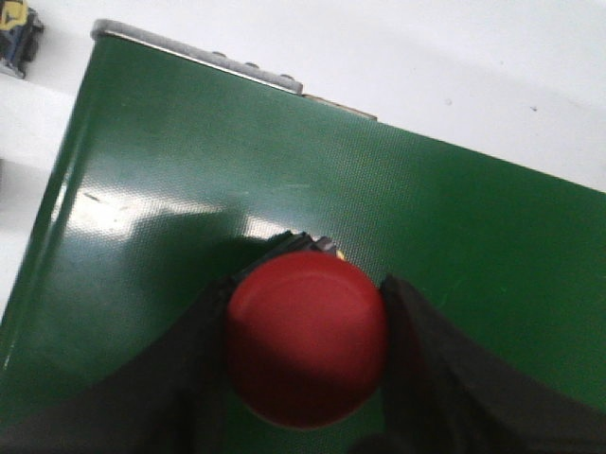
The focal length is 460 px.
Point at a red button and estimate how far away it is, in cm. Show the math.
Location: (306, 323)
Opposite edges: (306, 252), (306, 427)
Size in pixels = 427 - 252 = 175 px
True size ≈ 4.0 cm
Depth = focal length * true size / size in pixels = 460 * 4.0 / 175 = 10.5 cm
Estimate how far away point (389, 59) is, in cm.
26.5
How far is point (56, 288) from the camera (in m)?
0.161
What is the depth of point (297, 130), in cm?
18.0
